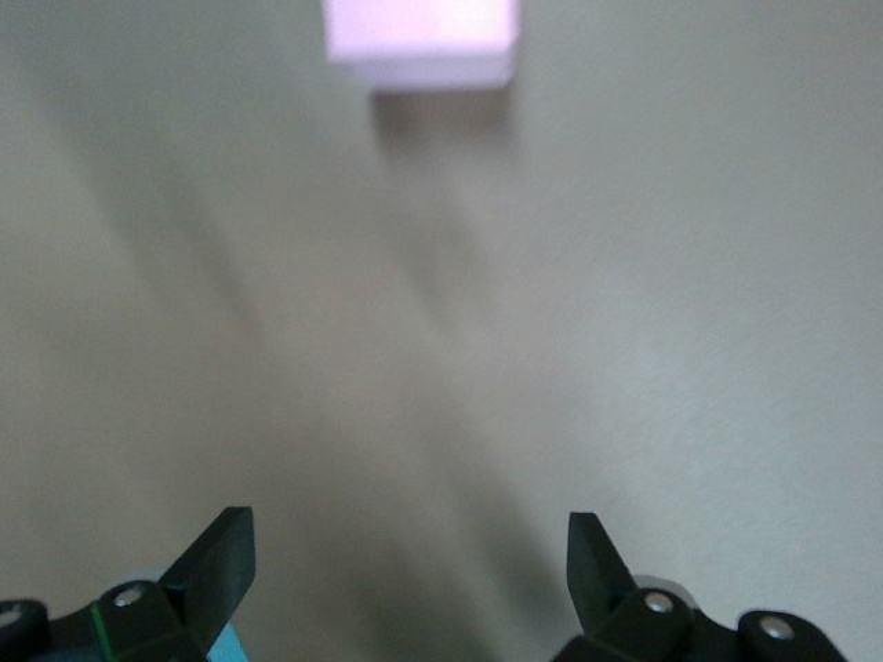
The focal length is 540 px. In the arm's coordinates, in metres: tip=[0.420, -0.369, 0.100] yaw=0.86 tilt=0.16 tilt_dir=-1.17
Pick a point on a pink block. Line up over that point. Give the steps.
Pink block: pixel (400, 44)
Where the gripper would land: (440, 411)
Offset right in the image ≈ -0.005 m
Offset up in the image ≈ 0.153 m
Image right, in the arm's axes = (cos(yaw), sin(yaw)) = (cos(0.86), sin(0.86)) = (0.652, 0.758)
Image up, in the arm's axes = (-sin(yaw), cos(yaw)) = (-0.758, 0.652)
Move = offset right · image right + offset up · image up = -0.005 · (0.652, 0.758) + 0.153 · (-0.758, 0.652) = (-0.119, 0.096) m
Goal = tip + move = (0.420, -0.369) + (-0.119, 0.096) = (0.301, -0.273) m
Length of the move = √((-0.119)² + 0.096²) = 0.153 m
Lined up already (within 0.02 m)? 0.153 ≥ 0.02, so no
